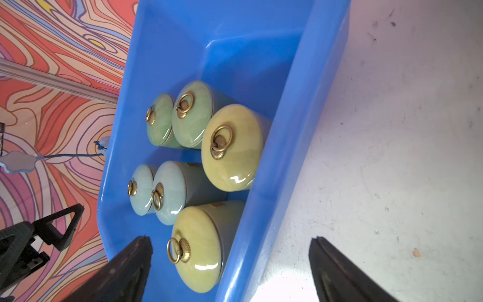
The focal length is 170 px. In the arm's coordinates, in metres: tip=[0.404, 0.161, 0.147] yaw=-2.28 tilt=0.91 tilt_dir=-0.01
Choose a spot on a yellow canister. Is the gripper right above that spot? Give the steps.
Yellow canister: pixel (235, 134)
Going straight down, the gripper lands at: (250, 240)
Gap right in the image ≈ -0.024 m
Gap up in the image ≈ 0.071 m
Image right, in the arm's axes = (cos(yaw), sin(yaw)) = (cos(-2.28), sin(-2.28)) = (-0.651, -0.759)
Image up, in the arm's axes = (-sin(yaw), cos(yaw)) = (0.759, -0.651)
Move = gap right * image right + gap up * image up = -0.024 * (-0.651, -0.759) + 0.071 * (0.759, -0.651) = (0.070, -0.028) m
New position = tip + move = (0.404, 0.161) + (0.070, -0.028) = (0.474, 0.133) m
Length of the move = sqrt(0.070^2 + (-0.028)^2) = 0.075 m
Lined up (within 0.02 m)? 0.075 >= 0.02, so no
